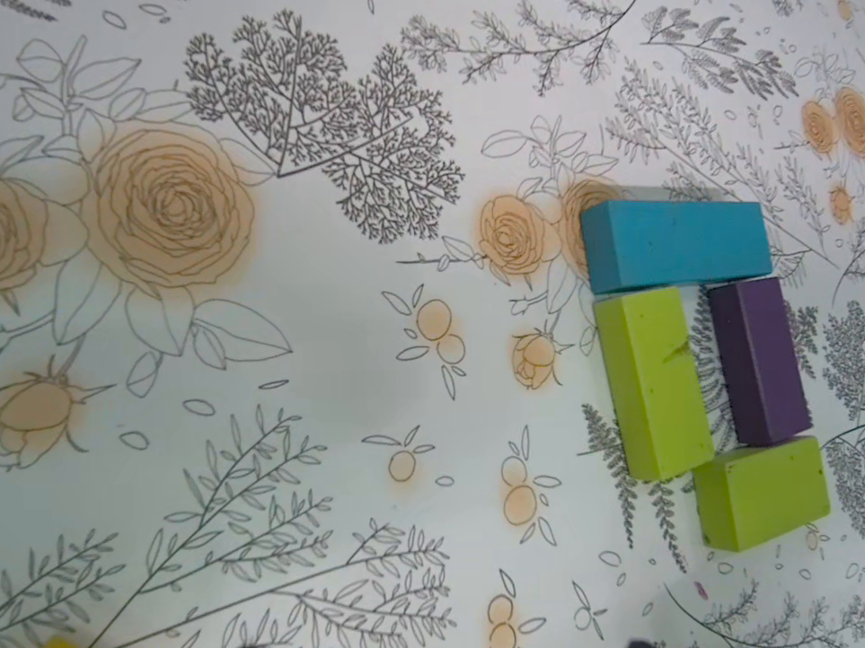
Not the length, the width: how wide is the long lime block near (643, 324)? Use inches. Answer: Approximately 1.3 inches
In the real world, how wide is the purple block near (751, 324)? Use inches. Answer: Approximately 1.2 inches
